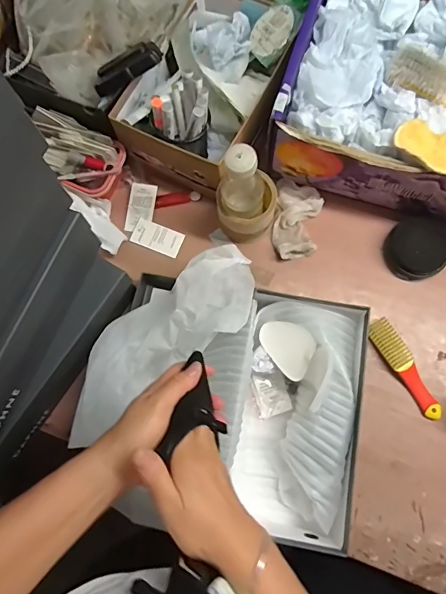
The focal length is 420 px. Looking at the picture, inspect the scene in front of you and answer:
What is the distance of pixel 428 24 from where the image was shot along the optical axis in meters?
0.601

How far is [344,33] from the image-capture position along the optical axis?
60.9 cm

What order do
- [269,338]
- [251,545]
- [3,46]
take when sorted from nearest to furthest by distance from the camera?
[251,545] < [269,338] < [3,46]

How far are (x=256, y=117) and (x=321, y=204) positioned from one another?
16.6 centimetres

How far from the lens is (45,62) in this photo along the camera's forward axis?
60.5 cm

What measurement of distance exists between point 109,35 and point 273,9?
257mm

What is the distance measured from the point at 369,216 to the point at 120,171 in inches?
15.94

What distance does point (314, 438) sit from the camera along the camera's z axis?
52.8 cm

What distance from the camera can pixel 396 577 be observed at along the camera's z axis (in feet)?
1.860

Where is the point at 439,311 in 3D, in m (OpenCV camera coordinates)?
(0.339, 0.022, 0.650)

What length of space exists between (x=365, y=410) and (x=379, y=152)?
0.368 metres

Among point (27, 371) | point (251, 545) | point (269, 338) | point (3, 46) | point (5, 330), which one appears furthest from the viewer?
point (3, 46)

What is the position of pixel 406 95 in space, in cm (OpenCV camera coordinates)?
(26.4, -29.0, 58.9)

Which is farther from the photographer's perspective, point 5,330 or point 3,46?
point 3,46

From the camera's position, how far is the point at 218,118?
0.659 m

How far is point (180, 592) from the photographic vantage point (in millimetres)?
344

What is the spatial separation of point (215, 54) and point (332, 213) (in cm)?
30.6

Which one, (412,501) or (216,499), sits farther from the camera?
(412,501)

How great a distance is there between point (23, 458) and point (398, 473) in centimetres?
51.9

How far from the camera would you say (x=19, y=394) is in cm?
51.9

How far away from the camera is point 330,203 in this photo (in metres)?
0.677

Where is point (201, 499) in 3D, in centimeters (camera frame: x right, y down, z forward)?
(-1.8, 16.8, 35.7)

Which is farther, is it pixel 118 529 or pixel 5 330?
pixel 118 529
